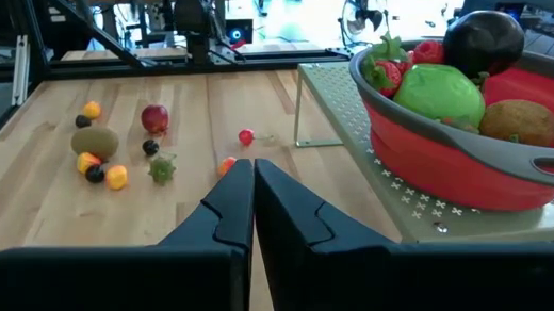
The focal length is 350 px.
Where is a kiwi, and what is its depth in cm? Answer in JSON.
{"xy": [95, 140], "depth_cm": 51.1}
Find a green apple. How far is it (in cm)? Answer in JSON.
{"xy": [438, 93], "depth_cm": 25.5}
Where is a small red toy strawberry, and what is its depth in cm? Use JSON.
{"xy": [428, 52], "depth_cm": 28.9}
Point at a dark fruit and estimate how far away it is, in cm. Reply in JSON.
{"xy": [149, 146], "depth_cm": 53.2}
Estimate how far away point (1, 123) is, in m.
0.621
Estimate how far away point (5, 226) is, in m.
0.418
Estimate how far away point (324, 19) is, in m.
3.398
